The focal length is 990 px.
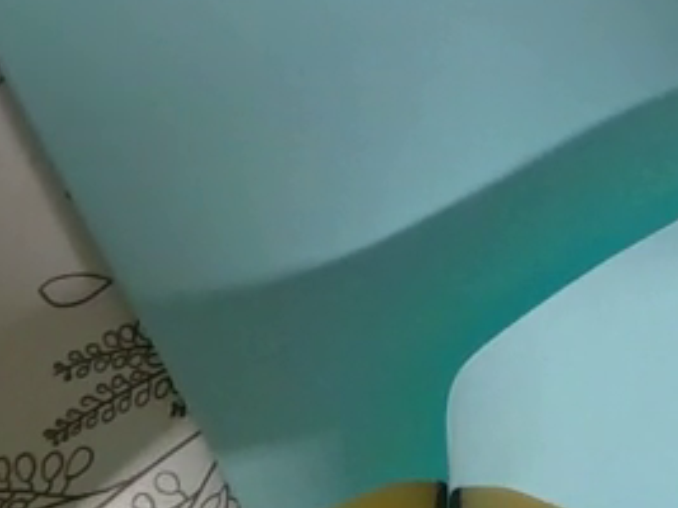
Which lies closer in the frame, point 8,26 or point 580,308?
point 8,26

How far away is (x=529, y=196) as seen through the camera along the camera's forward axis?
121mm

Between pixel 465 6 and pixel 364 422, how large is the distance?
1.99 inches

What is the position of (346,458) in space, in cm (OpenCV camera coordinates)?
(0.1, 2.4, 12.0)

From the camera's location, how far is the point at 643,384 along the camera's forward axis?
0.458ft

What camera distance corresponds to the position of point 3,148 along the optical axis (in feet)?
0.32

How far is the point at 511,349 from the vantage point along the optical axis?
126 millimetres

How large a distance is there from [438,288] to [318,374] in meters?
0.02

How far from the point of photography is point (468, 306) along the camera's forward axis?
0.12 meters

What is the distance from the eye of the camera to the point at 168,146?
103 mm

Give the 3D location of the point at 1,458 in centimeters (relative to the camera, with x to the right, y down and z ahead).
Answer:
(-3.3, 2.0, 10.3)

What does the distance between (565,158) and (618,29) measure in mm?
18

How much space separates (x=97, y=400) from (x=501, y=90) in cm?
5.7

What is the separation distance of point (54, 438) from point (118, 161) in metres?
0.03

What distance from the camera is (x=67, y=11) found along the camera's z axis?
96 mm

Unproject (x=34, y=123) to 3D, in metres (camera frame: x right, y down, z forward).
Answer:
(-0.030, -0.013, 0.099)

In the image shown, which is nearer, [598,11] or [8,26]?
[8,26]

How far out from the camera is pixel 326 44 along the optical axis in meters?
0.11

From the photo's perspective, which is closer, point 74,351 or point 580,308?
point 74,351

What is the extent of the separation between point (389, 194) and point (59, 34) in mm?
40

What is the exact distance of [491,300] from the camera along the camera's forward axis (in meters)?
0.12
